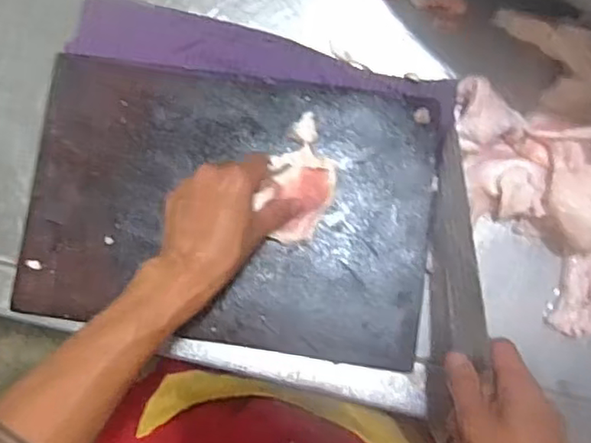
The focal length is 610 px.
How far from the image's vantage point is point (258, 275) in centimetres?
56.1

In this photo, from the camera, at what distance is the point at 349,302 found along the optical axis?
56.1 centimetres

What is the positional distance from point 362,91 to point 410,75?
0.052 meters

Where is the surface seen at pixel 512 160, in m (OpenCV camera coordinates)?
(0.200, -0.056, 0.576)

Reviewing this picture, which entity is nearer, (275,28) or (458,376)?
(458,376)

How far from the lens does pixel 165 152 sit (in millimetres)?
576

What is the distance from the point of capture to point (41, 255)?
564 mm

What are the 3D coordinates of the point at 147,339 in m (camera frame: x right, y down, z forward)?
(-0.104, 0.083, 0.422)

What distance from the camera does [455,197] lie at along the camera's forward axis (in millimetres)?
553

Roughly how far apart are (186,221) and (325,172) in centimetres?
14.8

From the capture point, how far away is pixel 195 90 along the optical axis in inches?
22.76

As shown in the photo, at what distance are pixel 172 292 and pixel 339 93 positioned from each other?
258 mm

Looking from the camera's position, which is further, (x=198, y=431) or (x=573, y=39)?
(x=573, y=39)

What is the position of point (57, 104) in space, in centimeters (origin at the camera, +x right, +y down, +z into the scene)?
(-22.9, -11.3, 57.4)

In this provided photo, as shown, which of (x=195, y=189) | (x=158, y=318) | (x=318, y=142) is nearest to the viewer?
(x=158, y=318)

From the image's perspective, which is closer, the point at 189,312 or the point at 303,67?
the point at 189,312

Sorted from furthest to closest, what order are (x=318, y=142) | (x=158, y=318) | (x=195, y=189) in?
(x=318, y=142) > (x=195, y=189) > (x=158, y=318)

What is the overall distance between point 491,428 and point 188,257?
250 mm

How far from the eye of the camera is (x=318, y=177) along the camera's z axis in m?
0.554

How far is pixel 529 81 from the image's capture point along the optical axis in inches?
23.69

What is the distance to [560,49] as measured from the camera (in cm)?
58.1

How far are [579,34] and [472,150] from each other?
0.143 metres

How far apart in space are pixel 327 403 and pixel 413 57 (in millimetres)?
350
